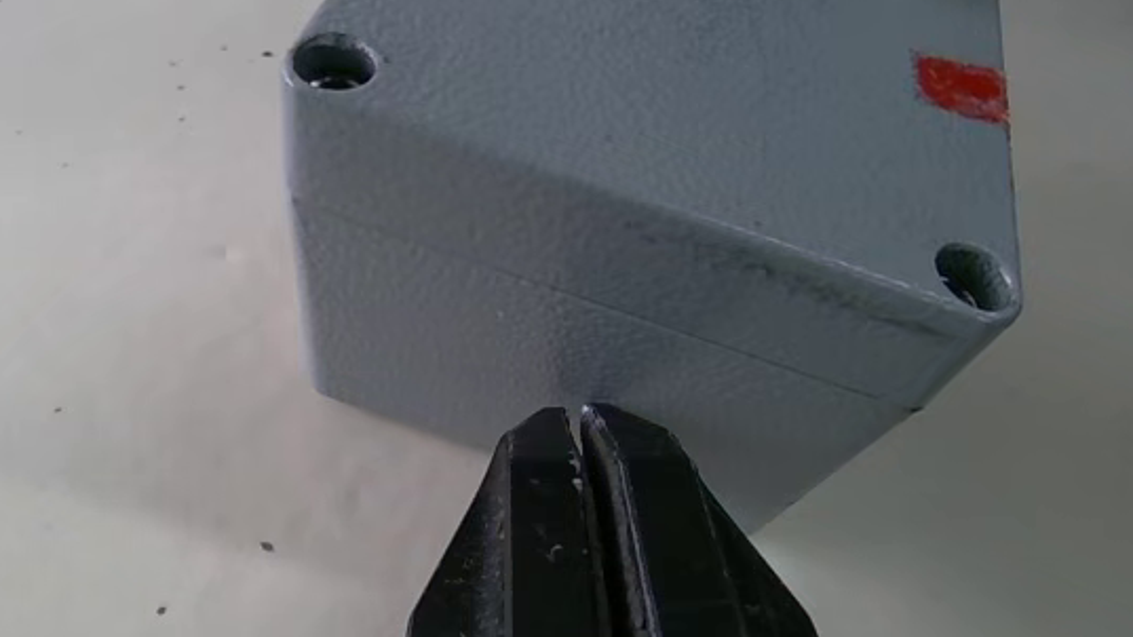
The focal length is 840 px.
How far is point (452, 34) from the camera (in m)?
0.081
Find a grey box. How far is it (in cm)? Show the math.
Pixel: (648, 133)
Opposite edges: (292, 197), (1011, 197)
Size in the image = 1011 - 292 = 719 px
Actual size ≈ 7.1 cm
Depth = focal length · actual size / size in the image = 840 · 7.1 / 719 = 8.3 cm
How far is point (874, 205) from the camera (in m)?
0.077
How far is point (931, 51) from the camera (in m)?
0.094
